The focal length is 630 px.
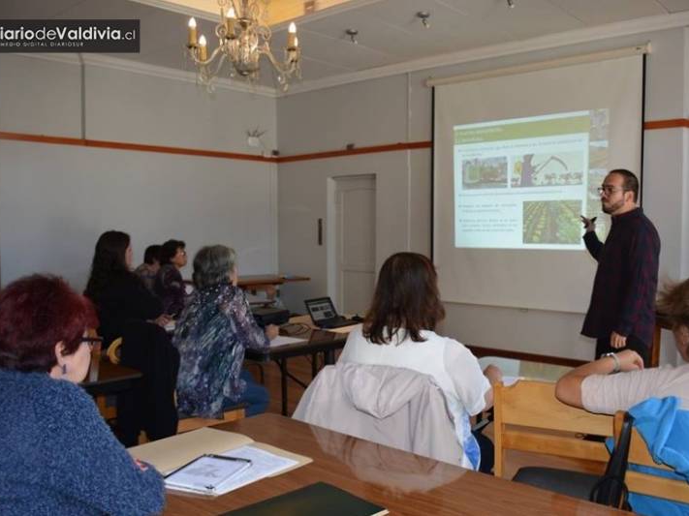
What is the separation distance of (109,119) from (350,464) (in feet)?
21.7

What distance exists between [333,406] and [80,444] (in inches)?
39.8

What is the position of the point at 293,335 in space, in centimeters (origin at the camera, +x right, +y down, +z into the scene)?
(-31, 47, 386)

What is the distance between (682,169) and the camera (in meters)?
5.41

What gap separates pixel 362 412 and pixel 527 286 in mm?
4718

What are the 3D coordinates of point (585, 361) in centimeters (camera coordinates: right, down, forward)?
(231, 99, 596)

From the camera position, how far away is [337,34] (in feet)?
20.5

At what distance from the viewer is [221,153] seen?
8.28 metres

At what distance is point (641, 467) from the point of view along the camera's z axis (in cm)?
159

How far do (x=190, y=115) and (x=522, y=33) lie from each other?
414 cm

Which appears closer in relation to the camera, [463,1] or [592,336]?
[592,336]

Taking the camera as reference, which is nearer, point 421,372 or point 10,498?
point 10,498

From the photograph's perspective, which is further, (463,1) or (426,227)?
(426,227)

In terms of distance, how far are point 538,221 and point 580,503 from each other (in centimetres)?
523

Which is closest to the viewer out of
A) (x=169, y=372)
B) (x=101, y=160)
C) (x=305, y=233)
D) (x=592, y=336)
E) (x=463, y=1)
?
(x=169, y=372)

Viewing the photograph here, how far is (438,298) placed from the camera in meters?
2.24

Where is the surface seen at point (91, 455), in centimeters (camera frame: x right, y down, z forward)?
(-45, 35, 114)

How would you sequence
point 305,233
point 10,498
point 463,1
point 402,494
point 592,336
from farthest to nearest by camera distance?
1. point 305,233
2. point 463,1
3. point 592,336
4. point 402,494
5. point 10,498

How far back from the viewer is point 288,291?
8758 millimetres

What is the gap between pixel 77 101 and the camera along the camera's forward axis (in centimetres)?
701

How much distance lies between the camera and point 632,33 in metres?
5.60

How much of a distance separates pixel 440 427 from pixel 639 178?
14.9ft

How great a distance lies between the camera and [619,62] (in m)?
5.63
